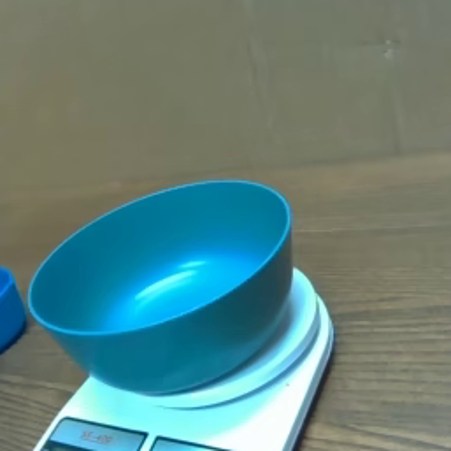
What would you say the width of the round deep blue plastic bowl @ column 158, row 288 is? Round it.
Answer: Roughly 0.14m
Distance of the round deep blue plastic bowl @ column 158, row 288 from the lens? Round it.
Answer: Roughly 0.42m
